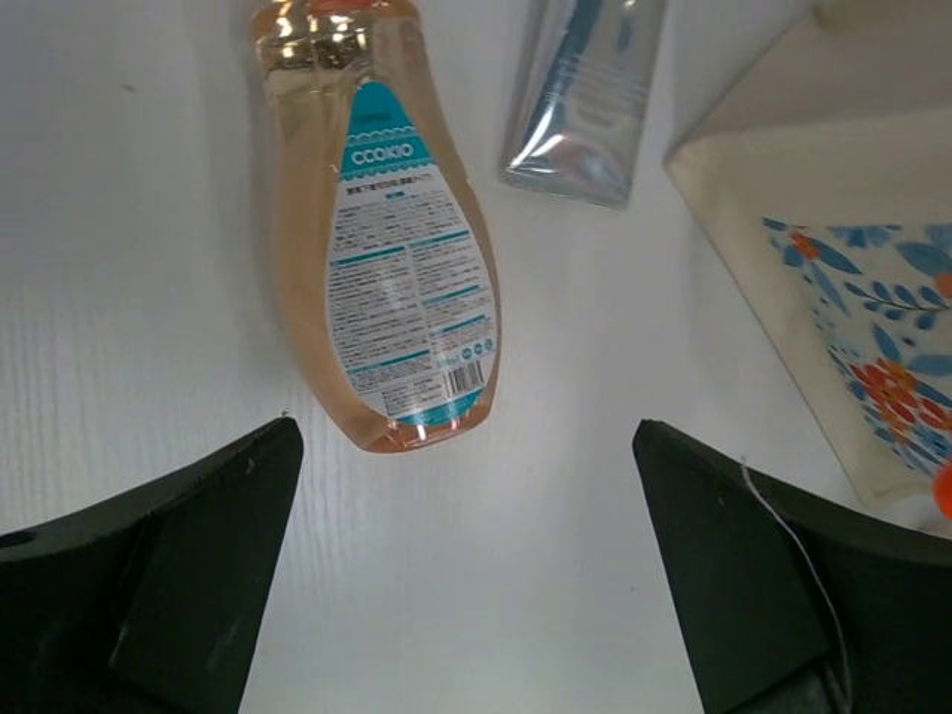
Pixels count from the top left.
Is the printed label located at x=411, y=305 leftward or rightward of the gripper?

left

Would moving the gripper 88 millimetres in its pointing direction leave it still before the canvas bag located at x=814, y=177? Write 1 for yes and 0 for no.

1

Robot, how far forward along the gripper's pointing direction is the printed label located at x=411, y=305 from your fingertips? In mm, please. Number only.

73

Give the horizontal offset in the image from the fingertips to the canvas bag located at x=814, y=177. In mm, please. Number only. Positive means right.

155

